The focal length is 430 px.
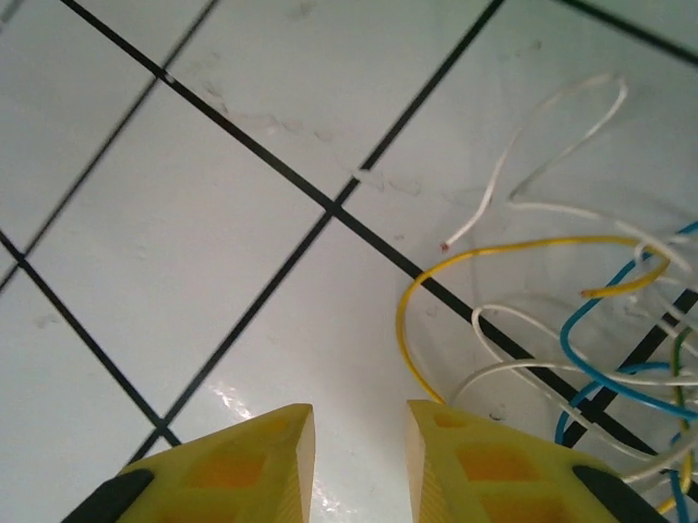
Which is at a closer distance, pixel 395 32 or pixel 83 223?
pixel 395 32

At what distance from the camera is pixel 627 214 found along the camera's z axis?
0.125 m

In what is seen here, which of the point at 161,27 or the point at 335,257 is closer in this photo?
the point at 335,257

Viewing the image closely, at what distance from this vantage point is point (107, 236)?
0.569ft

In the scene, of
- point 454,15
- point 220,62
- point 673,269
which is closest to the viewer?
point 673,269

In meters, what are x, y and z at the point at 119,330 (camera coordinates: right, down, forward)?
(-0.088, 0.025, 0.165)

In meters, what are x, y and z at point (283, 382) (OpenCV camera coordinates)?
(-0.022, 0.039, 0.145)

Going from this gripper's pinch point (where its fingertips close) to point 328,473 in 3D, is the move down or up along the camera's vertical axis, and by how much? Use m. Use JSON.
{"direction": "down", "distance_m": 0.032}

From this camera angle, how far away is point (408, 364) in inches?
5.29

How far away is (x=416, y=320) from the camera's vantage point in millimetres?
136

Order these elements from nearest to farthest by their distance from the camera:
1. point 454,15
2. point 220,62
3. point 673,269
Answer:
point 673,269 < point 454,15 < point 220,62

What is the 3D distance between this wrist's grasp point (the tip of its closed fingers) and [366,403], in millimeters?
45

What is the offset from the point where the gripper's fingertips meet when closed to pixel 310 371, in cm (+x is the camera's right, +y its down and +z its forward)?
(-1.5, 0.0, 5.0)

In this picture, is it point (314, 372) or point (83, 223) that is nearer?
point (314, 372)

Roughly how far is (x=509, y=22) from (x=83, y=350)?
0.646 feet

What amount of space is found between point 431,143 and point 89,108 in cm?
14.9

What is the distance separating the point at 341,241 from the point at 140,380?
9.2 centimetres

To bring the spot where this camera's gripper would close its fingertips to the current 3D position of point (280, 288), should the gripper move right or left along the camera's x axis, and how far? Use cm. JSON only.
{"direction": "left", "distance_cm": 2.6}

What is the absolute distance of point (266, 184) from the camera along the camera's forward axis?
0.158m

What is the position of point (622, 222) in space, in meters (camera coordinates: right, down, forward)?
(0.080, -0.013, 0.125)

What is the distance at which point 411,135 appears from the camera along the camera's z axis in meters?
0.145

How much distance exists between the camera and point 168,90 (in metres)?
0.176

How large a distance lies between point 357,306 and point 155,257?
0.271 ft

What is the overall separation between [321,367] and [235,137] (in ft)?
0.302

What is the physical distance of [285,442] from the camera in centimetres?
7.2

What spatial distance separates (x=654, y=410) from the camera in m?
0.116

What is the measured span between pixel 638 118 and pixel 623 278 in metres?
0.049
